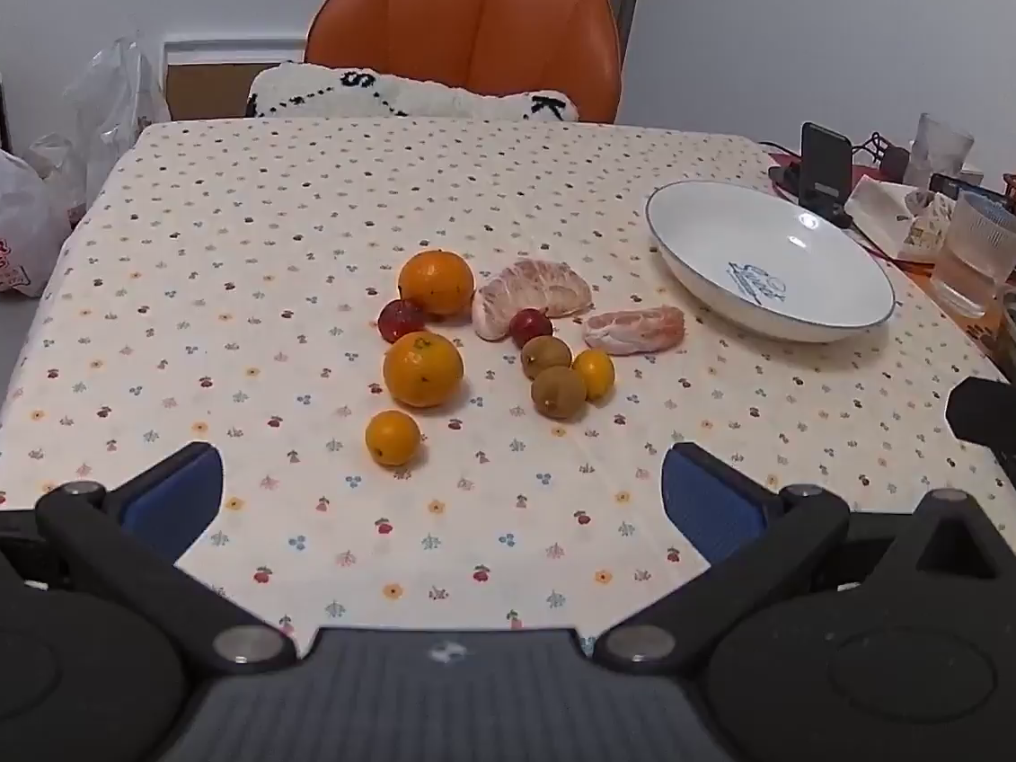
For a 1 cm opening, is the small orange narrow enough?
no

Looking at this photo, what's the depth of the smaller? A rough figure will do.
38 cm

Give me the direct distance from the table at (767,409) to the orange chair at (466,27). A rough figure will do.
80 cm

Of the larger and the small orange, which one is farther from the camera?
the larger

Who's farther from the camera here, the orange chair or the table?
the orange chair

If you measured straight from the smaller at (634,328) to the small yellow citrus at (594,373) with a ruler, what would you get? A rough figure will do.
5 cm

